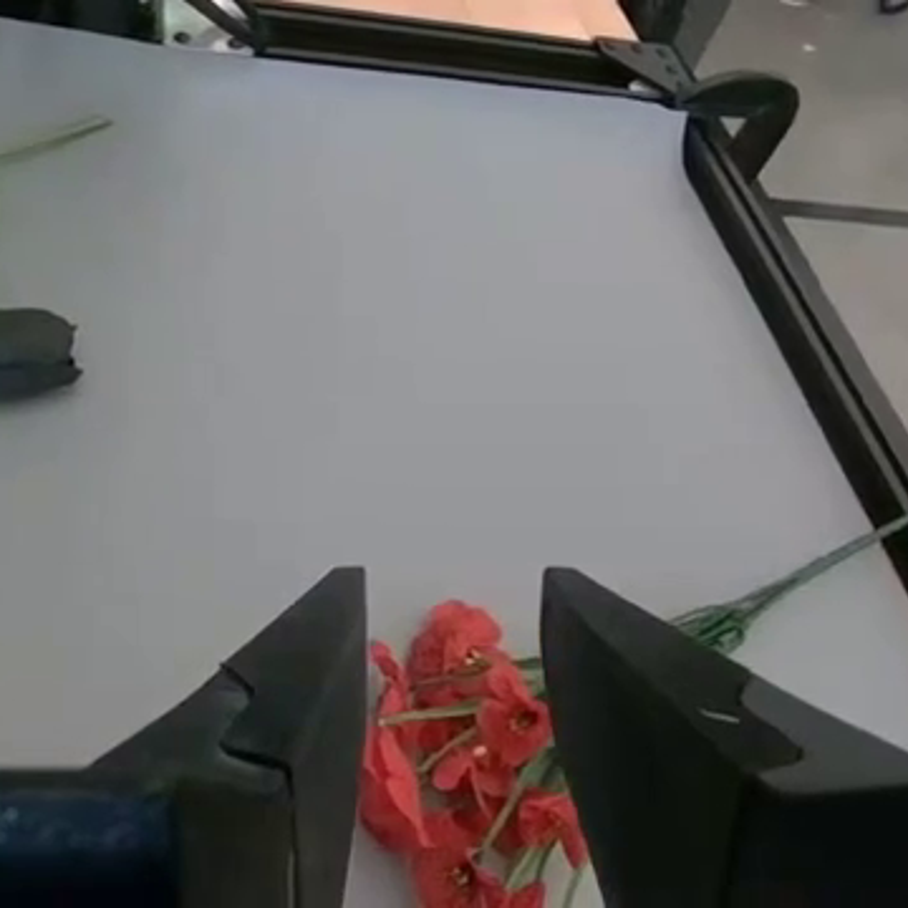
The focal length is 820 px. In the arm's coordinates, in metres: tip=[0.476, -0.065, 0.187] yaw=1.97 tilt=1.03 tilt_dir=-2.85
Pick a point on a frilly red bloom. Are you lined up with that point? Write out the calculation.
Frilly red bloom: at (465, 735)
Where the gripper would land, going straight down: (309, 876)
Gap right in the picture ≈ 0.046 m
Gap up in the picture ≈ 0.038 m
Picture right, in the arm's axes = (cos(yaw), sin(yaw)) = (cos(1.97), sin(1.97)) = (-0.389, 0.921)
Picture up, in the arm's axes = (-sin(yaw), cos(yaw)) = (-0.921, -0.389)
Move = gap right × picture right + gap up × picture up = 0.046 × (-0.389, 0.921) + 0.038 × (-0.921, -0.389) = (-0.053, 0.028) m
Goal = tip + move = (0.476, -0.065) + (-0.053, 0.028) = (0.423, -0.037) m
Distance to move = √((-0.053)² + 0.028²) = 0.060 m
Lined up (within 0.02 m)? 0.060 ≥ 0.02, so no
